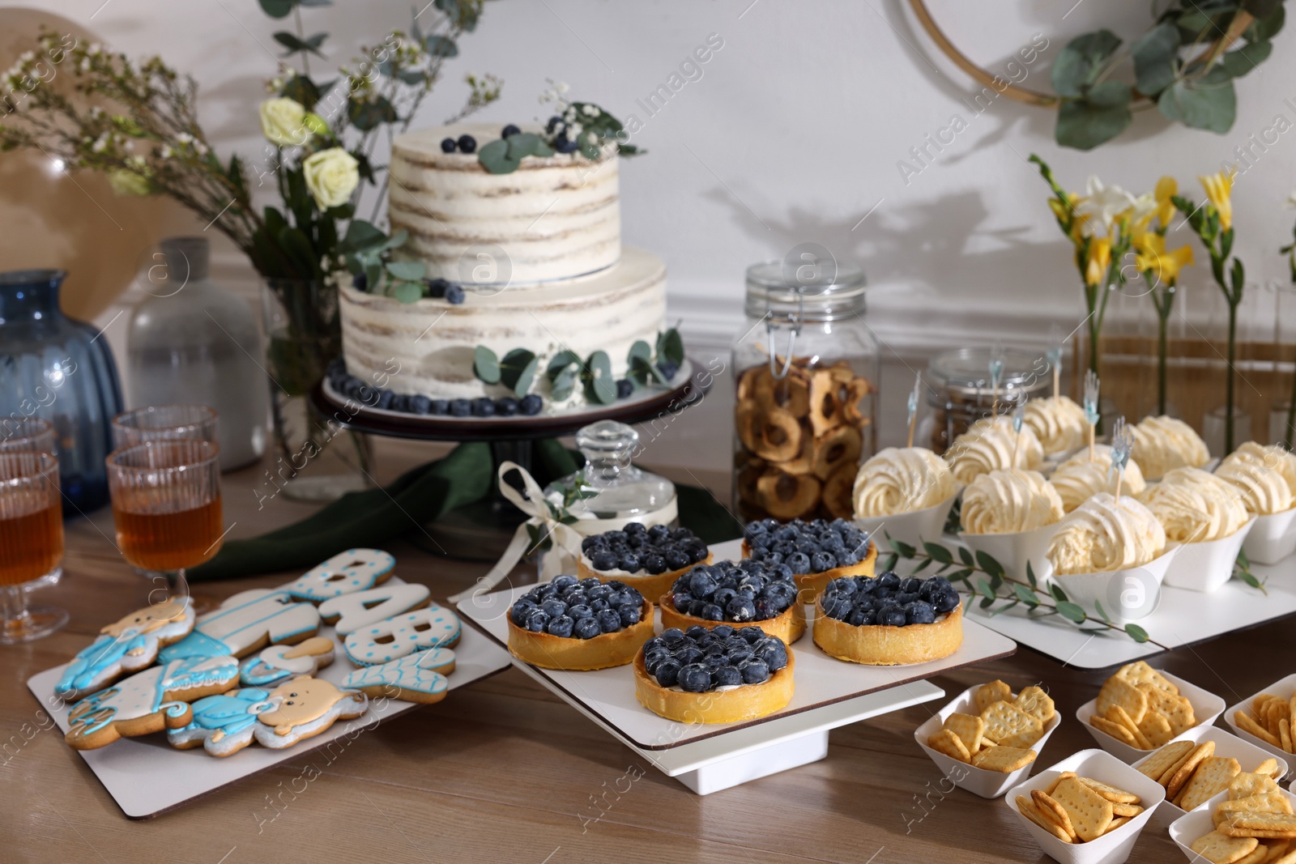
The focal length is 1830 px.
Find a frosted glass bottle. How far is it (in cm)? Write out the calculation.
Pixel: (198, 349)
Edges: (162, 242), (245, 466)
Apparent size = √((245 - 162)² + (466 - 242)²) = 239 px
Actual size ≈ 19.5 cm
Depth = focal length × actual size / apparent size = 1830 × 19.5 / 239 = 149.3 cm
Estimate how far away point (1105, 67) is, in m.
1.346
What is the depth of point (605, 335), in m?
1.281
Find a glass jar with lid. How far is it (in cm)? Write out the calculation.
Pixel: (803, 390)
Edges: (795, 517), (810, 253)
Apparent size = √((810 - 795)² + (517 - 253)²) = 264 px
Actual size ≈ 18.7 cm
Depth = focal length × actual size / apparent size = 1830 × 18.7 / 264 = 129.6 cm
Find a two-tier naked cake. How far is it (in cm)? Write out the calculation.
Pixel: (503, 268)
Edges: (343, 304), (656, 255)
Apparent size = √((656 - 343)² + (304 - 255)²) = 317 px
Actual size ≈ 22.1 cm
Depth = focal length × actual size / apparent size = 1830 × 22.1 / 317 = 127.6 cm
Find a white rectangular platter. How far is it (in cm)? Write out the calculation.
Pixel: (673, 734)
Edges: (459, 609), (1011, 652)
Apparent size = √((1011 - 459)² + (652 - 609)²) = 554 px
Actual size ≈ 30.6 cm
Depth = focal length × actual size / apparent size = 1830 × 30.6 / 554 = 101.1 cm
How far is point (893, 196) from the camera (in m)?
1.453
